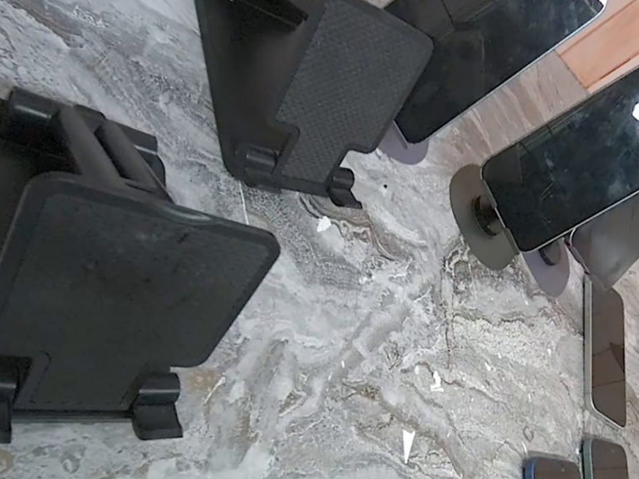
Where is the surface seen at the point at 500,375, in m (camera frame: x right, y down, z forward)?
(0.135, 0.095, 0.409)

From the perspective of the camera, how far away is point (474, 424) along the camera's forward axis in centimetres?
37.2

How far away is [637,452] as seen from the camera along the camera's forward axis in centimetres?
50.6

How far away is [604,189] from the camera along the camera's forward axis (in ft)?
1.249

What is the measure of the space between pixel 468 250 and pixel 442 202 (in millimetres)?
39

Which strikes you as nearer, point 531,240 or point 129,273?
point 129,273

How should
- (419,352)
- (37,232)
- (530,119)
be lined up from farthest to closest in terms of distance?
1. (530,119)
2. (419,352)
3. (37,232)

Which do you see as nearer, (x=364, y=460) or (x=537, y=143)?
(x=364, y=460)

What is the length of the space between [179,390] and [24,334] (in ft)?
0.207

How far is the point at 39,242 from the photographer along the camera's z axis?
0.590 ft

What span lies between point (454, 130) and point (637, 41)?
0.372 m

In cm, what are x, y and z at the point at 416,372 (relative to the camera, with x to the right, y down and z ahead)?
(6.1, 7.9, 35.8)

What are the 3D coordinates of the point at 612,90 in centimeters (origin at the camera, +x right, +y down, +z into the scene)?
(19.6, -9.7, 37.1)

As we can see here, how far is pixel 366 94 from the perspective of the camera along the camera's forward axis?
313mm

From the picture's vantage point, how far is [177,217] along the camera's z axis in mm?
184

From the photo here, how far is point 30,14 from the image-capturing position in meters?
0.302

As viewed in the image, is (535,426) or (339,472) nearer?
(339,472)

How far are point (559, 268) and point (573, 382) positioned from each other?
10.8cm

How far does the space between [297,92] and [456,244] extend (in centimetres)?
18.4

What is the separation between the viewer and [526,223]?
40.1cm

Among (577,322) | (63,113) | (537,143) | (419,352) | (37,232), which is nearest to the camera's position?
(37,232)

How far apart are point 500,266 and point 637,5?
39.9 centimetres

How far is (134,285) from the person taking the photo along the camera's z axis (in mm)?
198
